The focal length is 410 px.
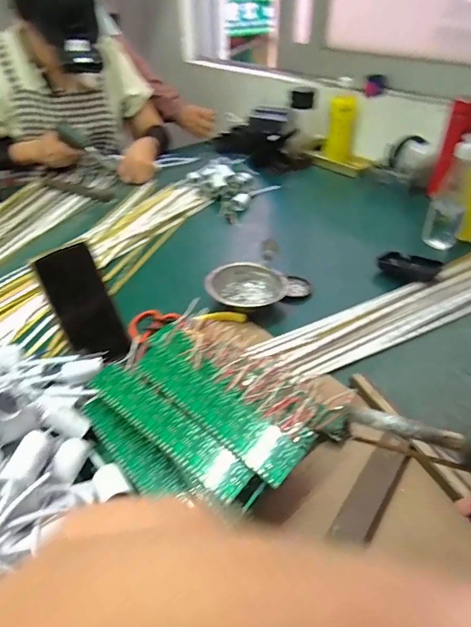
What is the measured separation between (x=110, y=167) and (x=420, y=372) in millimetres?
874

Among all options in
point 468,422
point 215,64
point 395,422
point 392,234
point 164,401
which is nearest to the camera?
point 395,422

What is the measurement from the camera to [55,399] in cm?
48.4

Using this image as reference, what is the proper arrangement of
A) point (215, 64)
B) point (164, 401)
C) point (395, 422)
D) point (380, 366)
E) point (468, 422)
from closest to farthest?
point (395, 422) < point (164, 401) < point (468, 422) < point (380, 366) < point (215, 64)

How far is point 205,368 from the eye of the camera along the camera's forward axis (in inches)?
17.14

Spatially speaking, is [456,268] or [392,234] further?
[392,234]

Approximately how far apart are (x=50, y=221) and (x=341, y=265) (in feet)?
2.343

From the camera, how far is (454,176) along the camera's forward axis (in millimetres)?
714

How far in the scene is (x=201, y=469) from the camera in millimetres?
364

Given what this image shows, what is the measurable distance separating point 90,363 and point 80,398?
4.2 centimetres

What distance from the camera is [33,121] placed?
1.020 m

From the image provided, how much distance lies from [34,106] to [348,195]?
799 millimetres

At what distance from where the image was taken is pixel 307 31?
109.6 centimetres

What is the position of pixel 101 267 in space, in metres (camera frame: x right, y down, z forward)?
(-0.241, -0.084, 0.745)

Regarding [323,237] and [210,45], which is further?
[210,45]

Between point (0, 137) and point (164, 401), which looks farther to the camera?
point (0, 137)

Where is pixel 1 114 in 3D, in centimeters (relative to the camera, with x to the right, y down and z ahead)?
(-58.4, -49.6, 103.1)

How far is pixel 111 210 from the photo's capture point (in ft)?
3.095

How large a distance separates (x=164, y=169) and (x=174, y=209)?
0.269 m

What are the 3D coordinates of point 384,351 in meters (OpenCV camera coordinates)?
(0.206, 0.053, 0.570)

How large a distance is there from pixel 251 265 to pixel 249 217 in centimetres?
30.8

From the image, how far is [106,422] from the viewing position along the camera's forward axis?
43.2 centimetres

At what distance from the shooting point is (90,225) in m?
0.887
